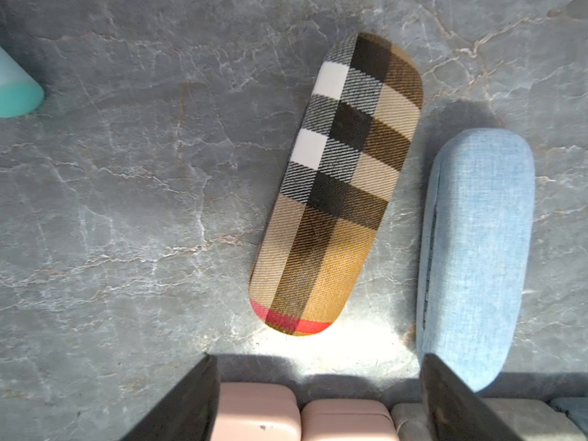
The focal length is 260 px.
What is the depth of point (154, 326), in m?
0.170
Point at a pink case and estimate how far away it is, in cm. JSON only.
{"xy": [258, 416], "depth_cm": 15.6}
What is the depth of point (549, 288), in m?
0.195
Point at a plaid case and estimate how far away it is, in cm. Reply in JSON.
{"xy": [365, 105], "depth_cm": 12.6}
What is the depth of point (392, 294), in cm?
18.3
